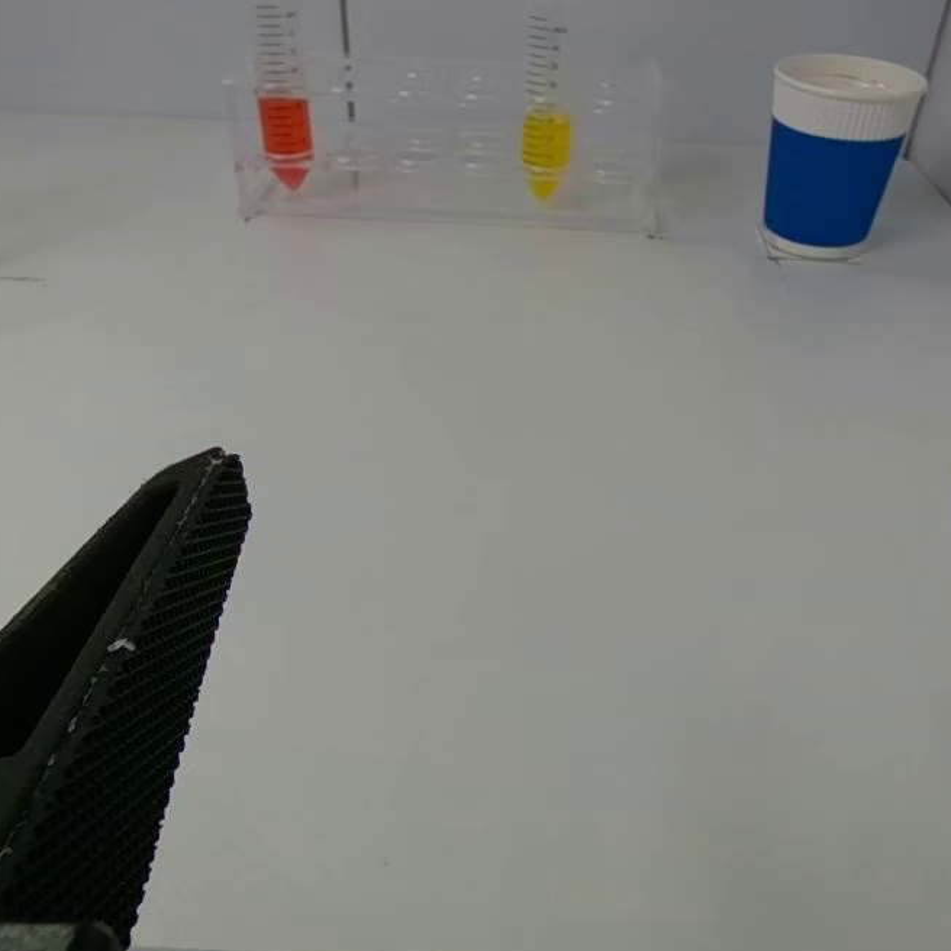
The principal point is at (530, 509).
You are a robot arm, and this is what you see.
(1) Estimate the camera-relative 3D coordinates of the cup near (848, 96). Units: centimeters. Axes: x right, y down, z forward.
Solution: 15.4, -20.0, 45.5
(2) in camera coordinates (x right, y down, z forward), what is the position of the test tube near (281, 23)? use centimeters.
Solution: -14.7, -28.7, 55.5
